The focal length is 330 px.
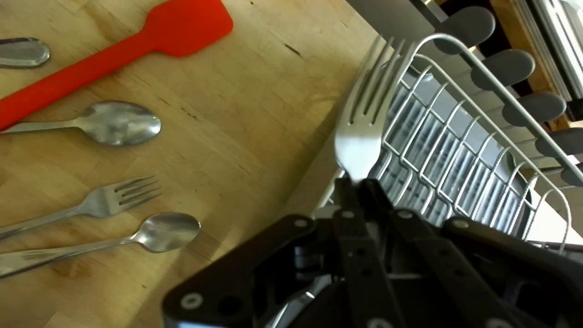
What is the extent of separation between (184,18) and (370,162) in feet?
0.881

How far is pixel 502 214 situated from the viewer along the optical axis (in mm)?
422

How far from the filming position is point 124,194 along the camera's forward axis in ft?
1.001

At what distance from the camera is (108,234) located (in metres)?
0.299

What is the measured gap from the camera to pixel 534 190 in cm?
45.1

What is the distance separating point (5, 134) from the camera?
277 millimetres

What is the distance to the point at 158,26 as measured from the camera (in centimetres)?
32.7

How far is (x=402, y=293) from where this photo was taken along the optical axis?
0.294ft

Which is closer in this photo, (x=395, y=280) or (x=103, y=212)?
(x=395, y=280)

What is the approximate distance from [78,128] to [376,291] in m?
0.310

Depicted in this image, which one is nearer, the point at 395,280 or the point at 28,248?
the point at 395,280

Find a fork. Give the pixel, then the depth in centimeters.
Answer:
(360, 146), 16.6 centimeters

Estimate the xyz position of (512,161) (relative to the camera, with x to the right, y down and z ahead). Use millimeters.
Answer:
(282, -5, 432)

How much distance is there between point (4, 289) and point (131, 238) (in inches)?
3.84

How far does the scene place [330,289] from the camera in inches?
3.60

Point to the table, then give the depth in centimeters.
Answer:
[250,114], 35.9 centimeters

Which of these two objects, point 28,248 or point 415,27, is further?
point 415,27

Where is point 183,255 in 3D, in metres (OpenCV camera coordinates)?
(-0.106, 0.087, 0.321)

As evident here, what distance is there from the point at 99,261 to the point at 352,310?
0.960ft
